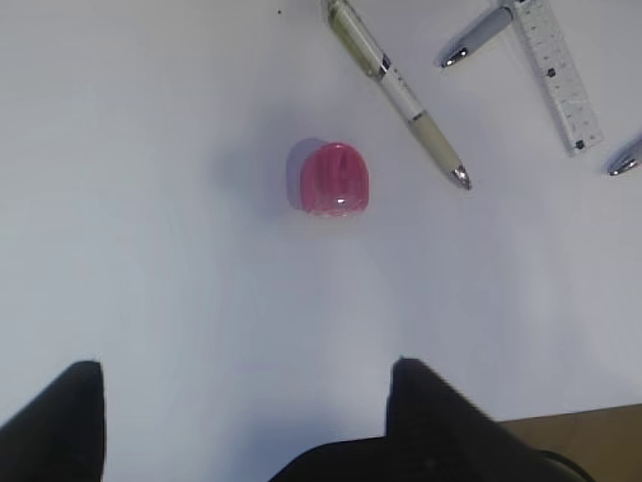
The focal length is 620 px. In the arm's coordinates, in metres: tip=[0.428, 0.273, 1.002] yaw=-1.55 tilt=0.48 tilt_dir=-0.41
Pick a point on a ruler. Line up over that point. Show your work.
Ruler: pixel (553, 62)
Where the gripper would land: (154, 324)
Offset right in the picture ≈ 0.247 m
Offset up in the picture ≈ 0.162 m
Picture right, in the arm's axes = (cos(yaw), sin(yaw)) = (cos(-1.55), sin(-1.55)) = (0.021, -1.000)
Picture up, in the arm's axes = (-sin(yaw), cos(yaw)) = (1.000, 0.021)
Move = offset right · picture right + offset up · picture up = 0.247 · (0.021, -1.000) + 0.162 · (1.000, 0.021) = (0.167, -0.244) m
New position = tip + move = (0.428, 0.273) + (0.167, -0.244) = (0.595, 0.029) m
Distance to move = √(0.167² + (-0.244)²) = 0.296 m
Lined up before the move (within 0.02 m)? 0.296 ≥ 0.02, so no
